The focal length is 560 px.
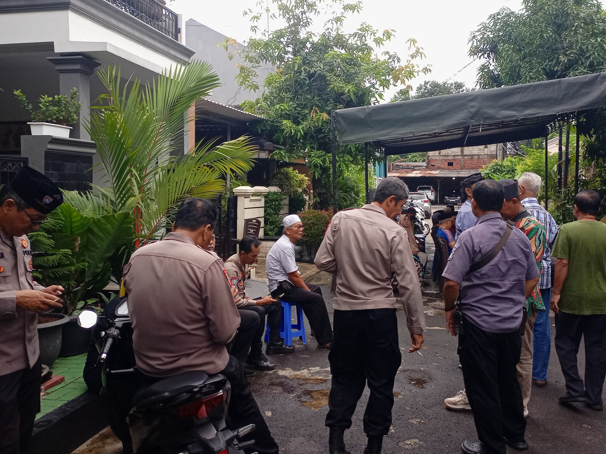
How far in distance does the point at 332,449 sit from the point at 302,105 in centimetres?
1254

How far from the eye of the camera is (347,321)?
343cm

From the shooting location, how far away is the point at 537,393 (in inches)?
182

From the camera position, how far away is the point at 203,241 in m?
2.93

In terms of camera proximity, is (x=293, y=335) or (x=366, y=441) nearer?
(x=366, y=441)

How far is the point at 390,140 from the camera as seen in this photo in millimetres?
10069

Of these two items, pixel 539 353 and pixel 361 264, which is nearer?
pixel 361 264

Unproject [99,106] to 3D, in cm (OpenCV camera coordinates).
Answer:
(-186, -111, 524)

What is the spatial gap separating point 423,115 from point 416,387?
13.1 ft

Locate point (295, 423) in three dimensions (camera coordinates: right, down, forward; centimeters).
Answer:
(-5, 144, 418)

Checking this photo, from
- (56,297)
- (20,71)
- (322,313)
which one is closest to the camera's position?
(56,297)

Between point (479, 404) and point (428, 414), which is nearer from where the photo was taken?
point (479, 404)

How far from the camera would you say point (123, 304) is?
3.32m

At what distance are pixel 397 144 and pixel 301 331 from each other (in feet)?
19.6

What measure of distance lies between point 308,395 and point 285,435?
0.73m

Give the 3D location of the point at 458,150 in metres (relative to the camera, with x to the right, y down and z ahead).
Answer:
(11.06, -5.46, 39.10)

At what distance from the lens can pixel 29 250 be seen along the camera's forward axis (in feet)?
10.00

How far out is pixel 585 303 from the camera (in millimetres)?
4234

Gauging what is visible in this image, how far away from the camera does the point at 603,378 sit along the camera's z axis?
13.9 ft

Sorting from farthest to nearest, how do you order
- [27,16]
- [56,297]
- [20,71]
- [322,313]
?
1. [20,71]
2. [27,16]
3. [322,313]
4. [56,297]

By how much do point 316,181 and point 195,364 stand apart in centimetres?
1373

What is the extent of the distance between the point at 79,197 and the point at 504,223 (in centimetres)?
408

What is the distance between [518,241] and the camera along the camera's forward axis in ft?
11.7
